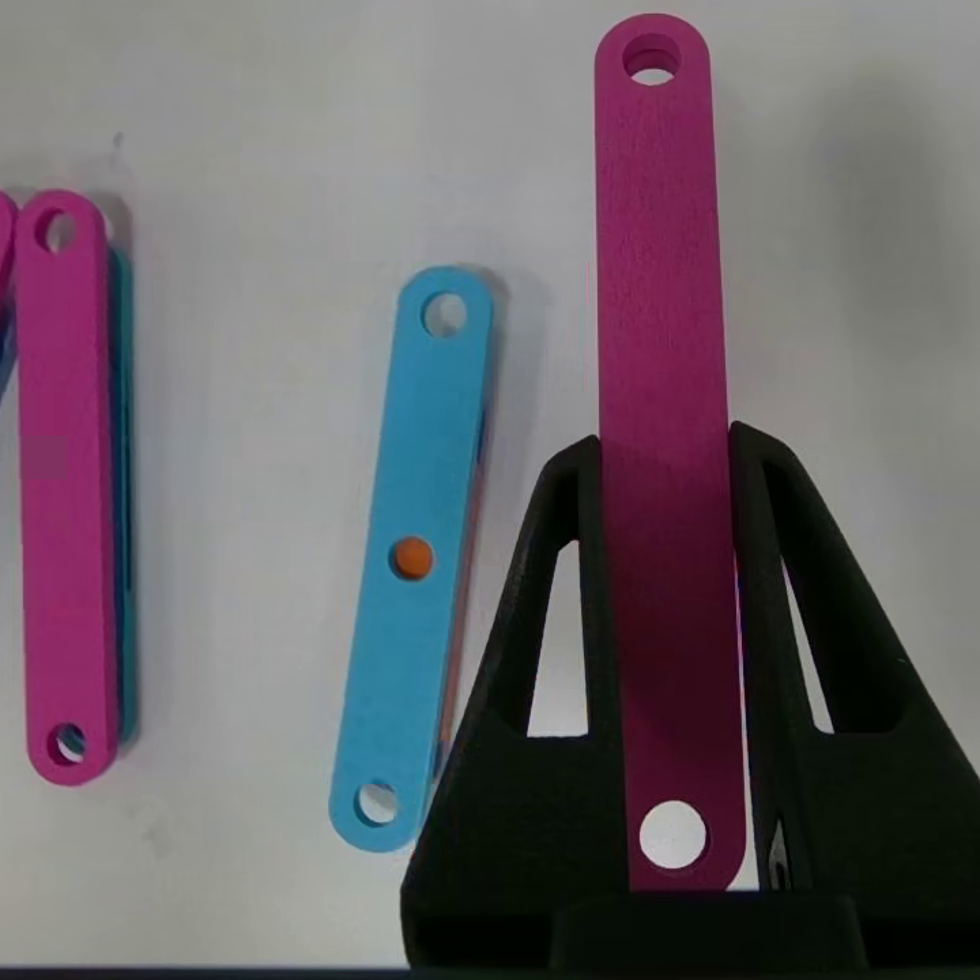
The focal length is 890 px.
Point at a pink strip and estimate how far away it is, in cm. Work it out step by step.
Location: (659, 274)
Edges: (602, 456), (727, 449)
Size in the image = sqrt((727 - 602)**2 + (456 - 449)**2) = 125 px
Real size ~ 1.8 cm
Depth = focal length * real size / size in the image = 890 * 1.8 / 125 = 12.8 cm
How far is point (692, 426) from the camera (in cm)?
12.7
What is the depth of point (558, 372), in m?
0.189
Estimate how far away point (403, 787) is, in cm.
17.8
